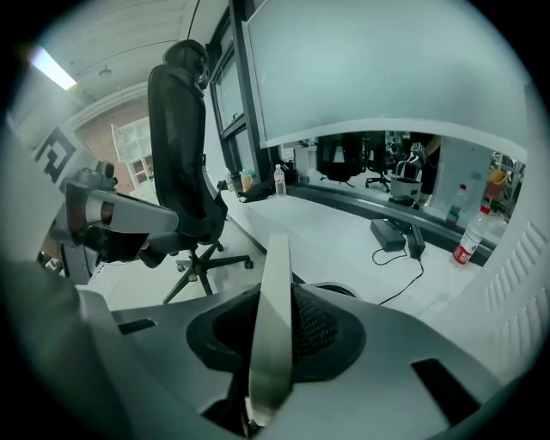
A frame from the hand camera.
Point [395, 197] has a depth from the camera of five hundred thirty-seven millimetres.
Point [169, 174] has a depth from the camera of three hundred eighty-two millimetres.
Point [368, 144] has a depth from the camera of five hundred seven millimetres.
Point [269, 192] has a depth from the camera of nine hundred fifty millimetres.
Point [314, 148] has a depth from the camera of seven hundred sixty-one millimetres.
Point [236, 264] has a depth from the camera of nine hundred twenty-nine millimetres.
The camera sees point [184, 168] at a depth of four hundred twenty-nine millimetres.
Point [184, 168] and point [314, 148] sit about seven hundred thirty-seven millimetres from each other.
